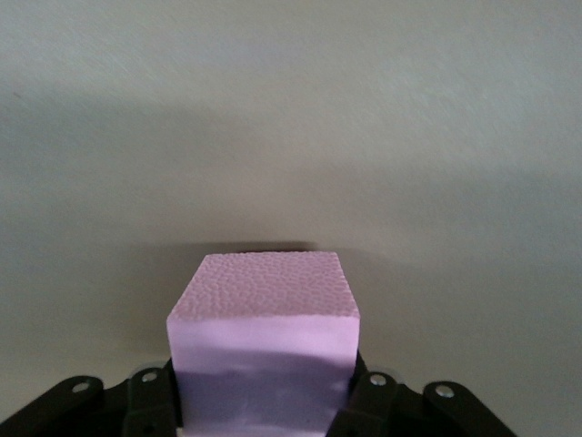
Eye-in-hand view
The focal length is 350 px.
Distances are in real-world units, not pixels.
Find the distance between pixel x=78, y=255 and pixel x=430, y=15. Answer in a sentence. The direct distance between pixel x=78, y=255 and pixel x=430, y=15 works out to 8 inches.
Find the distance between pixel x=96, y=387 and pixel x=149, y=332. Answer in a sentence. The direct distance between pixel x=96, y=387 and pixel x=149, y=332 works out to 3 inches.
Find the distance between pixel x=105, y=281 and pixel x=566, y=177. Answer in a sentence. The direct distance between pixel x=105, y=281 and pixel x=566, y=177 works out to 9 inches.
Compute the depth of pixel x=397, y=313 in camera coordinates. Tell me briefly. Pixel x=397, y=313 is at a depth of 8 inches.
